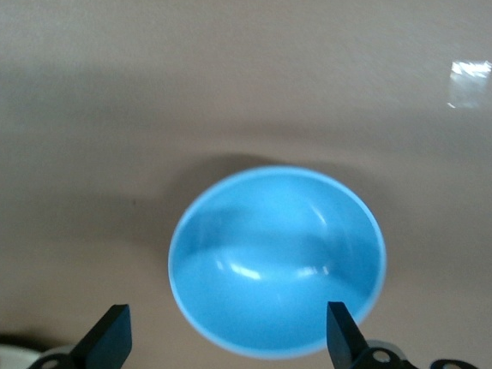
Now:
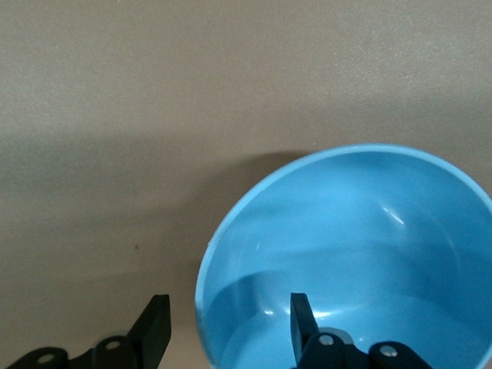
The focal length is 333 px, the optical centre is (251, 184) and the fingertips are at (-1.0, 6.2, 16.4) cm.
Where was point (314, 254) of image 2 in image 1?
[262, 232]
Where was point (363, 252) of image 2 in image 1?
[296, 237]
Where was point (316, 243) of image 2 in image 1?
[265, 225]
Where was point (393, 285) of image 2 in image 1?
[313, 260]
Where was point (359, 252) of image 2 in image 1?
[294, 237]
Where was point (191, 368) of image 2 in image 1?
[157, 298]
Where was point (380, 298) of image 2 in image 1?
[303, 269]
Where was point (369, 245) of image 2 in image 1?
[301, 233]
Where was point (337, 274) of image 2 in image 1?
[276, 248]
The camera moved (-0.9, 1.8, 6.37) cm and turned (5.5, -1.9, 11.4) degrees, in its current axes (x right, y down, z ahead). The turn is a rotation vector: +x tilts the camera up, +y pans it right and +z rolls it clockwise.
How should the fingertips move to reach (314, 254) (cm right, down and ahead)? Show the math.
In image 1: (262, 232)
Lens distortion: small
With the camera's turn undone = (262, 232) rotated by (-5.5, 1.9, -11.4) degrees = (286, 261)
Shift in x = 286 - 314 = -28 px
Pixels from centre = 286 - 251 = 35 px
Depth = (focal length × move right - pixels from centre × move ahead) / shift = (333 × (-0.9) - 35 × 6.37) / (-28) = (-299.7 - 222.95) / (-28) = -522.65 / (-28) = 18.7 cm
Right of the camera = (x - centre x) × depth / focal length = (314 - 251) × 18.7 / 333 = 3.5 cm
Down from the camera = (y - centre y) × depth / focal length = (254 - 184) × 18.7 / 333 = 3.9 cm
From the fingertips = (right, down, depth) - fingertips = (3.5, 3.9, 18.7) - (-1.0, 6.2, 16.4) = (4.5, -2.3, 2.3) cm
If I closed now, would that point be between the fingertips? no
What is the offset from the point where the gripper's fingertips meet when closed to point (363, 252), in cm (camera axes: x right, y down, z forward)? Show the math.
In image 1: (296, 237)
Lens distortion: small
With the camera's turn undone = (296, 237) rotated by (-5.5, 1.9, -11.4) degrees = (321, 259)
Shift in x = 321 - 363 = -42 px
Pixels from centre = 321 - 251 = 70 px
Depth = (focal length × move right - pixels from centre × move ahead) / shift = (333 × (-0.9) - 70 × 6.37) / (-42) = (-299.7 - 445.9) / (-42) = -745.6 / (-42) = 17.8 cm
Right of the camera = (x - centre x) × depth / focal length = (363 - 251) × 17.8 / 333 = 6.0 cm
Down from the camera = (y - centre y) × depth / focal length = (252 - 184) × 17.8 / 333 = 3.6 cm
From the fingertips = (right, down, depth) - fingertips = (6.0, 3.6, 17.8) - (-1.0, 6.2, 16.4) = (7.0, -2.6, 1.4) cm
If I closed now, would that point be between the fingertips? no
